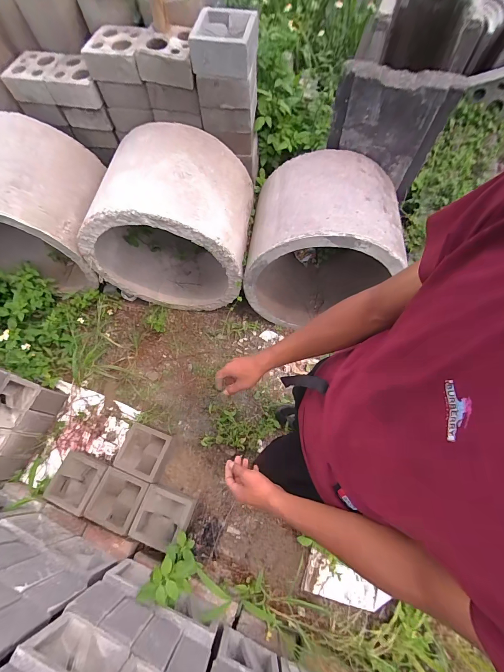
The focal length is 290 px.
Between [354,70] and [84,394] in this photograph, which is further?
[84,394]

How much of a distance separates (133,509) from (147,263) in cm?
115.6

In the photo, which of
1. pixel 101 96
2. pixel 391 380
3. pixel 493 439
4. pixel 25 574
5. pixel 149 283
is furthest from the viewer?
pixel 149 283

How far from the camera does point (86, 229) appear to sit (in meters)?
1.112

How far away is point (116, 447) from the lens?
1389 mm

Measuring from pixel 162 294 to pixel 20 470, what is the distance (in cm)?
102.2

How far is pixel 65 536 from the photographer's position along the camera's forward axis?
1120 mm

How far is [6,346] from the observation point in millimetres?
1329

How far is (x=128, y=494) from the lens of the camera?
1.225 m

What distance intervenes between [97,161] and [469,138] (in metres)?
1.839

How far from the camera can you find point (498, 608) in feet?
0.698

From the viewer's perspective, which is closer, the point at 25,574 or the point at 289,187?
the point at 25,574

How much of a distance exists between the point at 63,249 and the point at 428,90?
58.96 inches

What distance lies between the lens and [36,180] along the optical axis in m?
1.157

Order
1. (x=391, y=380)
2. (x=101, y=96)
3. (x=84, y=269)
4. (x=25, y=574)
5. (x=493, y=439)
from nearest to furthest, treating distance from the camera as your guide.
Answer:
(x=493, y=439)
(x=391, y=380)
(x=25, y=574)
(x=101, y=96)
(x=84, y=269)

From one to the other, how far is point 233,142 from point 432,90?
0.737 meters

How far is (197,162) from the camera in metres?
1.121

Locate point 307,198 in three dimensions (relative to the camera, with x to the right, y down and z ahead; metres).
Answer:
(0.214, -0.528, 1.136)

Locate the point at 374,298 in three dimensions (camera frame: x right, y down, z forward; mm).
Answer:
(186, -58, 449)

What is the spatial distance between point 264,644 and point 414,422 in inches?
47.92

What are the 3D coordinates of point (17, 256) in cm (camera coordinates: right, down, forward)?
(-124.0, -41.9, 155.8)

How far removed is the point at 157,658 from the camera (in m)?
0.764

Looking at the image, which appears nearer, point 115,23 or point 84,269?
point 115,23
